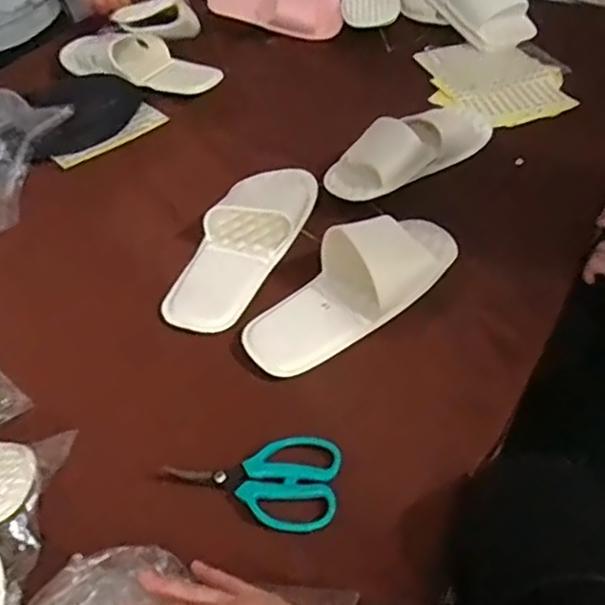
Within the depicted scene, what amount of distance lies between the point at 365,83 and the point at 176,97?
297mm

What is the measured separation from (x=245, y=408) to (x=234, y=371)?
48 millimetres

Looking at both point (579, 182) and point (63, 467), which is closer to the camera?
point (63, 467)

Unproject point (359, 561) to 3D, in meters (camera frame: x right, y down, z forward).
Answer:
(0.045, 0.203, 0.514)

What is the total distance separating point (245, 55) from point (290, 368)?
0.640 metres

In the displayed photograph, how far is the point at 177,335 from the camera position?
69.9 cm

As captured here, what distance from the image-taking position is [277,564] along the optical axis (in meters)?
0.530

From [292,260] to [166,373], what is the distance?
18.7 centimetres

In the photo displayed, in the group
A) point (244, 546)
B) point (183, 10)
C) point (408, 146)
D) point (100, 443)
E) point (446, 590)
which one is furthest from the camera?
point (183, 10)

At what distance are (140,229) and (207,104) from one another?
30.6 cm

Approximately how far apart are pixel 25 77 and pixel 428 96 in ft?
2.126

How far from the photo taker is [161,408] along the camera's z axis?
641mm

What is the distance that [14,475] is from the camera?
0.531m

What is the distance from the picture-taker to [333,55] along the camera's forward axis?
107.9 centimetres

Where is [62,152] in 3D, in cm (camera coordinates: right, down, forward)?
(-33.3, -21.0, 93.6)

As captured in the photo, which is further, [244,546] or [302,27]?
[302,27]

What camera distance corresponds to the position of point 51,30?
3.913 feet

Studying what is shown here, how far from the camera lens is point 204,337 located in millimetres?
693

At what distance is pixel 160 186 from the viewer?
0.898m

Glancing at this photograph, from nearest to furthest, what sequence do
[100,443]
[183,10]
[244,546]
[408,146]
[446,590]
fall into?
[446,590] → [244,546] → [100,443] → [408,146] → [183,10]

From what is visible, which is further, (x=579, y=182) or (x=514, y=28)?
(x=514, y=28)

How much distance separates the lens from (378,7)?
1.107 metres

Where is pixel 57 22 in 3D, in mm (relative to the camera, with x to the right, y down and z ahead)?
(-437, -503, 1204)
